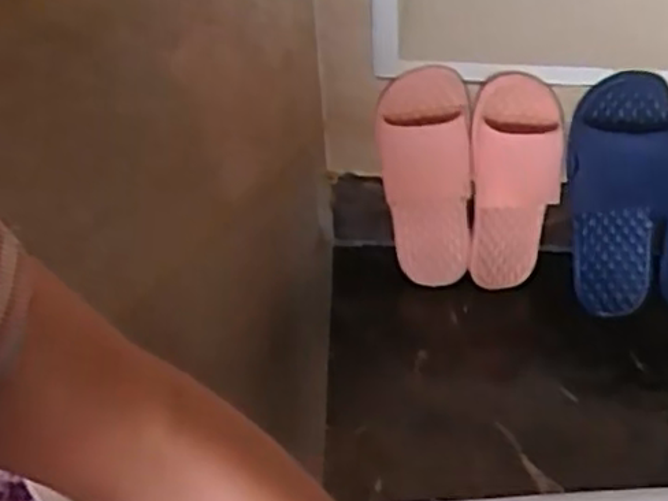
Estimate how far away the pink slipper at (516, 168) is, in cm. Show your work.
Opposite edges: (520, 72), (514, 287)
Real size parallel to the image plane ≈ 24.6 cm
Size in the image = √((520 − 514)² + (287 − 72)²) = 215 px
Focal length ≈ 850 px
Distance = focal length × real size / size in the image = 850 × 24.6 / 215 = 97.3 cm
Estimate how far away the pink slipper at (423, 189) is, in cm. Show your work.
Opposite edges: (423, 66), (428, 287)
Real size parallel to the image plane ≈ 24.7 cm
Size in the image = √((428 − 423)² + (287 − 66)²) = 221 px
Distance = focal length × real size / size in the image = 850 × 24.7 / 221 = 95.0 cm
